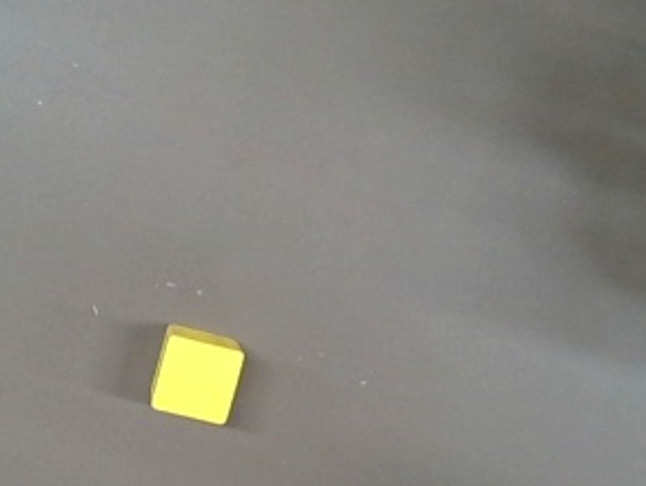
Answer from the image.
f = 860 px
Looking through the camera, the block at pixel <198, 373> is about 21.2 in away.
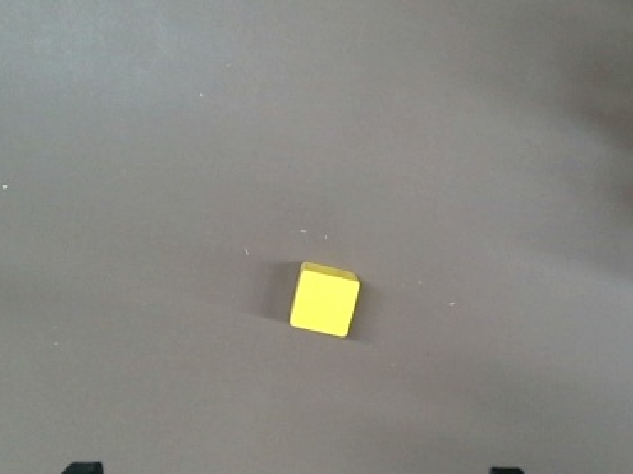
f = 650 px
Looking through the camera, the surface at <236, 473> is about 24.2 in away.
